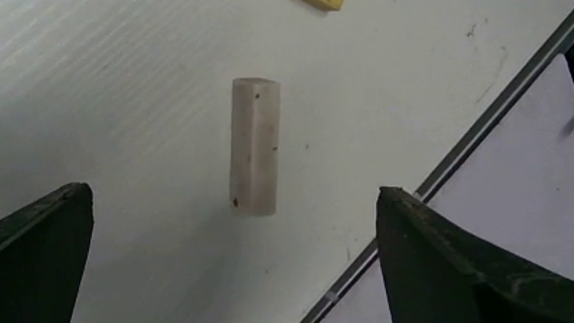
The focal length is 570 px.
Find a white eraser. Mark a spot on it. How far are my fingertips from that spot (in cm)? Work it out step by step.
Where the fingertips would meet: pixel (231, 198), depth ≈ 14.9 cm
White eraser: pixel (254, 104), depth ≈ 21.6 cm
Ahead = object depth - fingertip depth = 21.6 - 14.9 = 6.7 cm
Right of the fingertips ≈ 0.6 cm
Down from the fingertips ≈ -2.8 cm
Total distance = √(ahead² + right² + down²) = √(6.7² + 0.6² + (-2.8)²) = 7.3 cm
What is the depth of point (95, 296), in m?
0.22
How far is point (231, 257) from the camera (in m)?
0.25
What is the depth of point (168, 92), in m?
0.22
